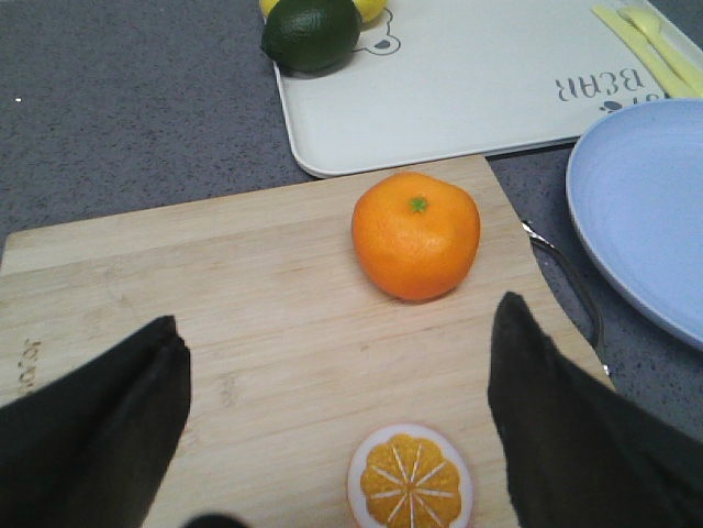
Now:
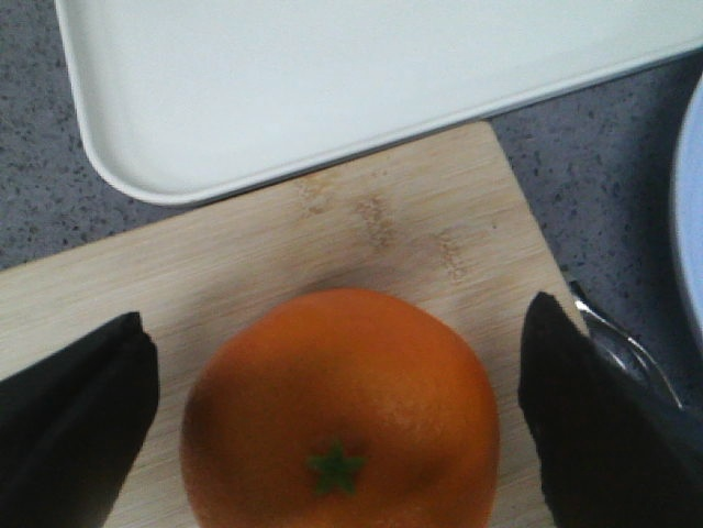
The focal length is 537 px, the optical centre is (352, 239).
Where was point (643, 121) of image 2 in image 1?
[561, 166]
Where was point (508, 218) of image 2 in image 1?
[492, 190]
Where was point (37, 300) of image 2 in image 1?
[270, 202]
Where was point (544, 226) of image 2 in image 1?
[511, 203]
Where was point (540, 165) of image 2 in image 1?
[510, 181]
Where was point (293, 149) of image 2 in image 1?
[387, 163]
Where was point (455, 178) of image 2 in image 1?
[467, 174]
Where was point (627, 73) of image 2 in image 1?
[552, 144]
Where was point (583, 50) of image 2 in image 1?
[532, 135]
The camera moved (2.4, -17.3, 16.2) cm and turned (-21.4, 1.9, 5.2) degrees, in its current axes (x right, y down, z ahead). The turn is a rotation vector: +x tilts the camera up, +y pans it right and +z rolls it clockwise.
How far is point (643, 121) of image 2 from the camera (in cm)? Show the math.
In image 1: (561, 166)
Lens distortion: small
With the camera's turn undone = (561, 166) rotated by (21.4, -1.9, -5.2) degrees = (550, -79)
Shift in y = -79 - 121 = -200 px
Pixels from centre = -79 - 239 = -318 px
Depth = (focal length · move down - pixels from centre · move ahead) / shift = (537 · (-17.3) - (-318) · 16.2) / (-200) = (-9290.1 - (-5151.6)) / (-200) = -4138.5 / (-200) = 20.7 cm
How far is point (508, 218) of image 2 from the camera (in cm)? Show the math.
In image 1: (492, 190)
Lens distortion: small
With the camera's turn undone = (492, 190) rotated by (21.4, -1.9, -5.2) degrees = (473, -42)
Shift in y = -42 - 218 = -260 px
Pixels from centre = -42 - 239 = -281 px
Depth = (focal length · move down - pixels from centre · move ahead) / shift = (537 · (-17.3) - (-281) · 16.2) / (-260) = (-9290.1 - (-4552.2)) / (-260) = -4737.9 / (-260) = 18.2 cm
